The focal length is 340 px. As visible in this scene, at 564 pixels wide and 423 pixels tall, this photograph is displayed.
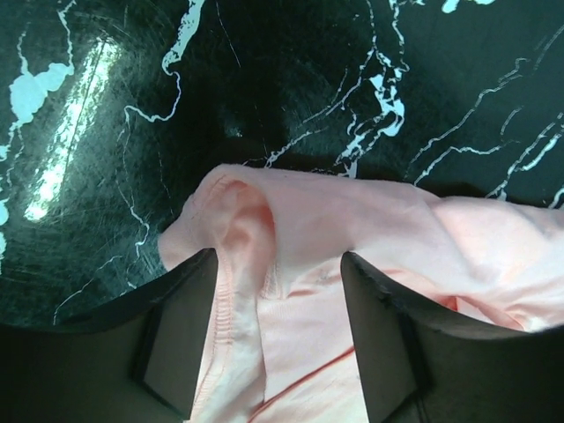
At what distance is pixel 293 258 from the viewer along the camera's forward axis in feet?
0.469

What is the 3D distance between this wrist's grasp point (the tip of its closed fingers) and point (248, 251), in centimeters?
2.3

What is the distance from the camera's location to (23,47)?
0.116 meters

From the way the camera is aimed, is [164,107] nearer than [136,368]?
No

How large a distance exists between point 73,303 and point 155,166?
0.081 metres

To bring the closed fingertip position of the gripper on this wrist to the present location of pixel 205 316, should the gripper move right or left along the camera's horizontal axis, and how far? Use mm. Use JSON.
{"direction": "left", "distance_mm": 27}

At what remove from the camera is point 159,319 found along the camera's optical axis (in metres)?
0.081

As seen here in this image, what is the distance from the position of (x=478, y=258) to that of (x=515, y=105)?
85 mm

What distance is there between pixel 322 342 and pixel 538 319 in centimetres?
17.3

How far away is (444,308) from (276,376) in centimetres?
14.4

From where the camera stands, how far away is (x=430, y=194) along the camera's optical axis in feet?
0.598

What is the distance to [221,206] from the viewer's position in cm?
14.9

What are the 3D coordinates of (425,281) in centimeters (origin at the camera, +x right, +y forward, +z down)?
(7.7, 18.6, 3.6)

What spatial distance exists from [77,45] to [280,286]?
0.398 ft

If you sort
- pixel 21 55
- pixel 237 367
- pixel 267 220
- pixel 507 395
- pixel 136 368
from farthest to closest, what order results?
1. pixel 237 367
2. pixel 267 220
3. pixel 21 55
4. pixel 136 368
5. pixel 507 395

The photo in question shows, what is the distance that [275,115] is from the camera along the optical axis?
15.0 centimetres

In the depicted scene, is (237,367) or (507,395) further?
(237,367)

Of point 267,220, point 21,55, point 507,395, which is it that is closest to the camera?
point 507,395

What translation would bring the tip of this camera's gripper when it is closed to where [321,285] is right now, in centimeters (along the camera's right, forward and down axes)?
(2.0, 1.9, 1.5)

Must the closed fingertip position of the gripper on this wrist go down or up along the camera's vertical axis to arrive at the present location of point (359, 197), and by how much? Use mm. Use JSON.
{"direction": "up", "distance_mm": 27}

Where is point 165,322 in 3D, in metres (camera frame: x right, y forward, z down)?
(-0.029, 0.085, 0.027)

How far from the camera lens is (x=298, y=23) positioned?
13.6 cm

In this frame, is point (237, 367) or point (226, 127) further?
point (237, 367)

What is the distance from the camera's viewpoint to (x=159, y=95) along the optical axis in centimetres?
13.4

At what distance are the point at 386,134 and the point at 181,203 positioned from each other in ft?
0.340

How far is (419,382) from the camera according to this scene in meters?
0.065

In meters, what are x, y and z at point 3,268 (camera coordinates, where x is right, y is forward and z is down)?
(-0.122, 0.149, 0.023)
